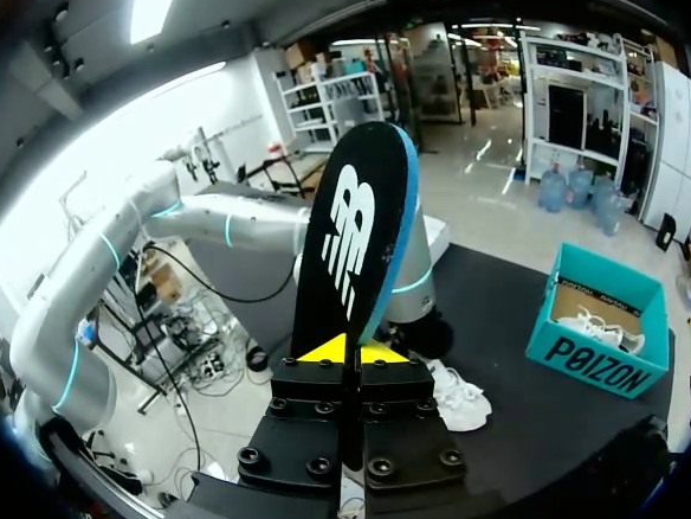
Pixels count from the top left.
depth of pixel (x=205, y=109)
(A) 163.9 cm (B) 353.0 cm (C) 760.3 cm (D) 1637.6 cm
(B)
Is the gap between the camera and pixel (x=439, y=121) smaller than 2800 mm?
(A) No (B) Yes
(A)
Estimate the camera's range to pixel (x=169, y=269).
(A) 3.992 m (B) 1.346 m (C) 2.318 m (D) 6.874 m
(C)
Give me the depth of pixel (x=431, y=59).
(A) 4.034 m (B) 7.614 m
(A)
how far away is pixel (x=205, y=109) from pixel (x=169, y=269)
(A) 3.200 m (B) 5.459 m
(A)
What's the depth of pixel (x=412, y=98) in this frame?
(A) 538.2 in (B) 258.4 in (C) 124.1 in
(C)
